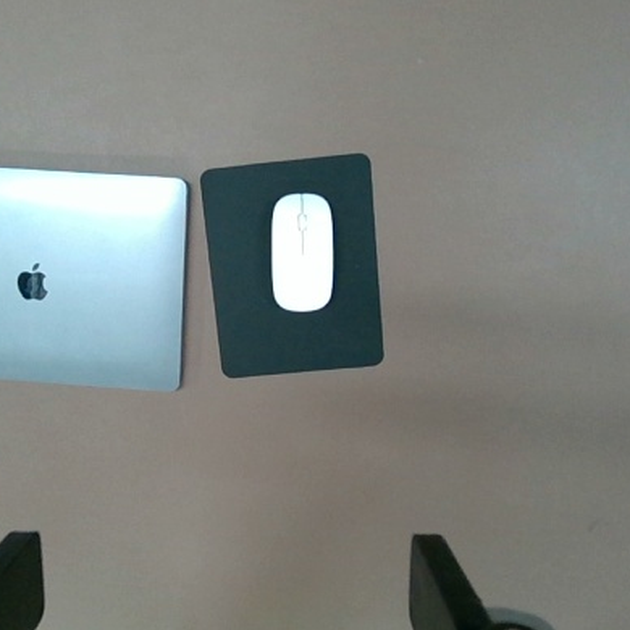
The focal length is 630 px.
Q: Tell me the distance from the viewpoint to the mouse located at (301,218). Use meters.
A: 0.591
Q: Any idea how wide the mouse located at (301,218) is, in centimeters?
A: 5.7
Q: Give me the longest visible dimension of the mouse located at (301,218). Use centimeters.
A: 11.4
